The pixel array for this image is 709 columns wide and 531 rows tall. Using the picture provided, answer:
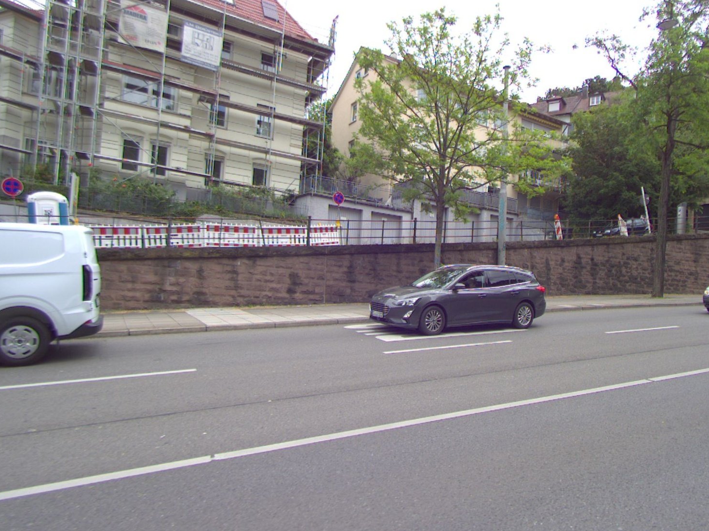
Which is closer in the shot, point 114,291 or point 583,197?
point 114,291

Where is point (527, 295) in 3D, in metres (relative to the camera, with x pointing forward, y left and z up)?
(11.71, -4.36, -0.73)

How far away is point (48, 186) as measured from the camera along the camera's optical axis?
804 inches

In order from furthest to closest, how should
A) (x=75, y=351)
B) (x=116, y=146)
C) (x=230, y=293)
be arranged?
(x=116, y=146), (x=230, y=293), (x=75, y=351)

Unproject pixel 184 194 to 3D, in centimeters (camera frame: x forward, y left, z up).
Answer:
(2532, 882, 359)

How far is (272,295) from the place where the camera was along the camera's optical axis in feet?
50.6

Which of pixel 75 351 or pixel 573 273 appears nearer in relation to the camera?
pixel 75 351

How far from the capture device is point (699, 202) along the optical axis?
3809 cm

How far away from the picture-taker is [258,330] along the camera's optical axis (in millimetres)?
9919

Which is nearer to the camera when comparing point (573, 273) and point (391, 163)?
point (391, 163)

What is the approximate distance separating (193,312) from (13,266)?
545 cm

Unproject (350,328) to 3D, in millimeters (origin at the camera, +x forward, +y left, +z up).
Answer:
(10260, 87, -1311)

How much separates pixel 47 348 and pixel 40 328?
30 cm

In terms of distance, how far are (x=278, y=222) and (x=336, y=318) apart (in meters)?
14.1

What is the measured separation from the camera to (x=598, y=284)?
74.3 feet

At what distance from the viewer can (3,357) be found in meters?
7.14

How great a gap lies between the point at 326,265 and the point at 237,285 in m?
3.08

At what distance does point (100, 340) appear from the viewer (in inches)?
341

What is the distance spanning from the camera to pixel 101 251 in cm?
738

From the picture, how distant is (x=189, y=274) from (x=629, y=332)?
11.8 metres

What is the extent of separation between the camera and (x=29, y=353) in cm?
689

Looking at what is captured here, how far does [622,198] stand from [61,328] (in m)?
32.5

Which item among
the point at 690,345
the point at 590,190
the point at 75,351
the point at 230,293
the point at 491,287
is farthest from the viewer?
the point at 590,190
